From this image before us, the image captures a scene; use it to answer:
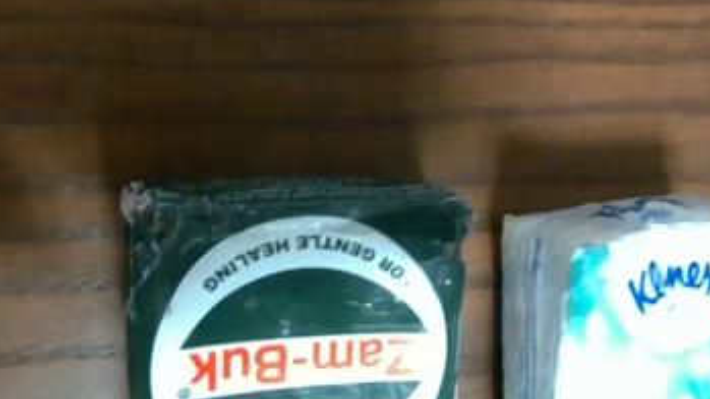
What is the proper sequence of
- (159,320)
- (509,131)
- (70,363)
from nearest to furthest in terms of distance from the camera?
(159,320), (70,363), (509,131)

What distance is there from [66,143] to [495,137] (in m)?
0.09

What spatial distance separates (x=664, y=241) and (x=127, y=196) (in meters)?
0.11

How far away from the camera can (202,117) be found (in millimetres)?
133

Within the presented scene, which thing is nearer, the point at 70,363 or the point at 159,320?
the point at 159,320

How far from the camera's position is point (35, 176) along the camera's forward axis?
12.5 centimetres

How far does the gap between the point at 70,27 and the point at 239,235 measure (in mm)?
52

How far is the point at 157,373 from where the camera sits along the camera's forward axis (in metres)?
0.11

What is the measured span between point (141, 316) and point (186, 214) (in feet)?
0.06

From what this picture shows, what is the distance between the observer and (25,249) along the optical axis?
12.6cm

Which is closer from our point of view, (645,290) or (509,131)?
(645,290)

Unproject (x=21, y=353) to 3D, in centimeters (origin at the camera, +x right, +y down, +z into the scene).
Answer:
(-6.6, 3.0, 12.9)

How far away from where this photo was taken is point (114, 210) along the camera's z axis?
0.13m

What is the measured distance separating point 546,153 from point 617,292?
0.04 m

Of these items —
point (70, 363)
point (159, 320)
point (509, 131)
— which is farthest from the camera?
point (509, 131)

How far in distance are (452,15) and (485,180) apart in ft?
0.12

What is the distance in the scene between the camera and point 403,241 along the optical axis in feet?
0.40

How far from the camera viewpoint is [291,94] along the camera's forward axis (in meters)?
0.14

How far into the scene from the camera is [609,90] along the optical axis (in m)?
0.16

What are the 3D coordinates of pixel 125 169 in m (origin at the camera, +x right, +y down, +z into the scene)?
(-0.045, -0.006, 0.130)

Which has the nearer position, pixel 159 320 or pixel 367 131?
pixel 159 320

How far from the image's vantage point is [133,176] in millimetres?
130

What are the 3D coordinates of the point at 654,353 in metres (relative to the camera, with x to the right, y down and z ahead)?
(0.062, 0.032, 0.137)
